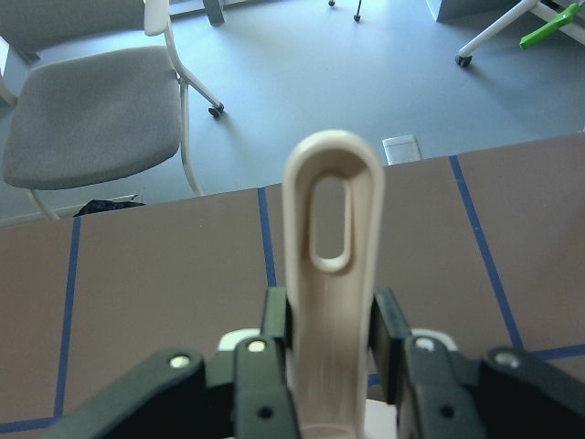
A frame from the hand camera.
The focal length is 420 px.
- front-most of the spot at (487,122), the spot at (444,178): The spot at (444,178).
- the spot at (114,375) depth: 0.46 m.
- farther from viewpoint the spot at (233,302) vs the spot at (366,18): The spot at (366,18).
- nearer item, the spot at (215,405) vs the spot at (73,108): The spot at (215,405).
- dist the spot at (233,302) to the spot at (73,108): 0.80 m.
- real distance the spot at (215,405) to the spot at (114,375): 0.42 m.
